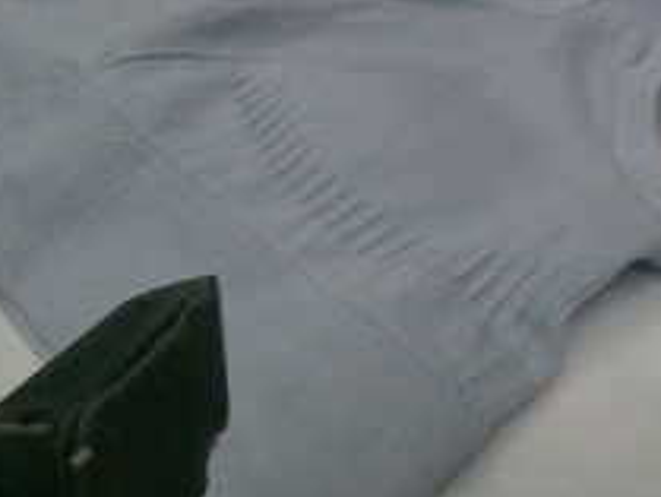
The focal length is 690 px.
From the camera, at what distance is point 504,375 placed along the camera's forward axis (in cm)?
15.2

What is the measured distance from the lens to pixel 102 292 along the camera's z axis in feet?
0.61

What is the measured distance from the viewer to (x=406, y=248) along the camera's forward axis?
7.18 inches

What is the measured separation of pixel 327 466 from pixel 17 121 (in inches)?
6.01

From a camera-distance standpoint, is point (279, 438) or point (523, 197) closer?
point (279, 438)

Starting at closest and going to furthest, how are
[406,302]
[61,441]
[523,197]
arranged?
[61,441] → [406,302] → [523,197]

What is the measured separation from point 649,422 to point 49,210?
16.5cm

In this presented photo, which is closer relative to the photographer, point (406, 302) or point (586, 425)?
point (586, 425)

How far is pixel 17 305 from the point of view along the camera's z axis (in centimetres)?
19.4

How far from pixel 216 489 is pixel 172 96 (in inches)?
4.79

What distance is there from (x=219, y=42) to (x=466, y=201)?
103 millimetres

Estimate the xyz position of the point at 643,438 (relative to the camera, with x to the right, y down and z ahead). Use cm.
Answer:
(7.0, 4.2, 14.3)

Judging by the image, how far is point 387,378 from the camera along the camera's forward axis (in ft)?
0.51

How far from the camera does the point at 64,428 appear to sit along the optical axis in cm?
6.5

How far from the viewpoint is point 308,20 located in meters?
0.26

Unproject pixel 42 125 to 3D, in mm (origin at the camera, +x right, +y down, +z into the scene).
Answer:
(-84, -36, 223)

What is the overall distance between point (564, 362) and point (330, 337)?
57 mm

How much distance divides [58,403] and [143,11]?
20.6 centimetres

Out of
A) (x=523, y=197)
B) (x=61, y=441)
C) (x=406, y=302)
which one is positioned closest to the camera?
(x=61, y=441)

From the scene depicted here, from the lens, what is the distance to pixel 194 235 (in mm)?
191

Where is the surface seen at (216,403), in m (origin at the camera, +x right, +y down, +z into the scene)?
(-0.014, 0.020, 0.089)

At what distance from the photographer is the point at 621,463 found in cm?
14.0

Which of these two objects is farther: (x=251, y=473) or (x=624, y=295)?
(x=624, y=295)
